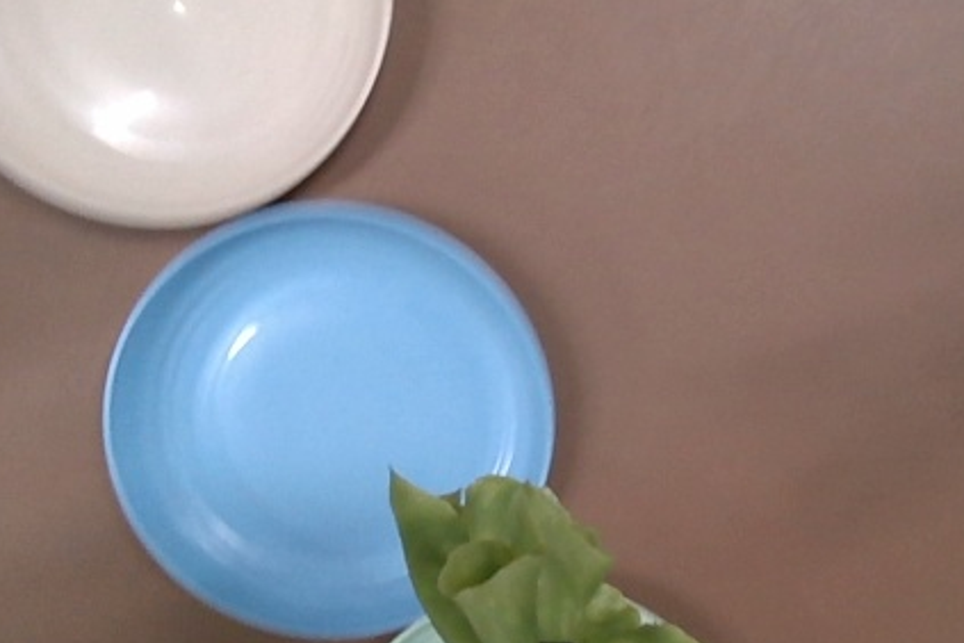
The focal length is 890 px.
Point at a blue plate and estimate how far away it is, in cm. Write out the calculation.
Position in the image: (322, 347)
Edge pixels: (172, 573), (468, 250)
Span in the image = √((468 − 172)² + (573 − 250)²) = 438 px
Real span ≈ 19.3 cm
Distance from the camera = focal length × real span / span in the image = 890 × 19.3 / 438 = 39.2 cm
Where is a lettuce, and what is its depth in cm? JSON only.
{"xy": [509, 571], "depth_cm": 15.7}
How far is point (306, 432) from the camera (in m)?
0.401
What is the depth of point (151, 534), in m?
0.383
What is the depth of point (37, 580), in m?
0.406
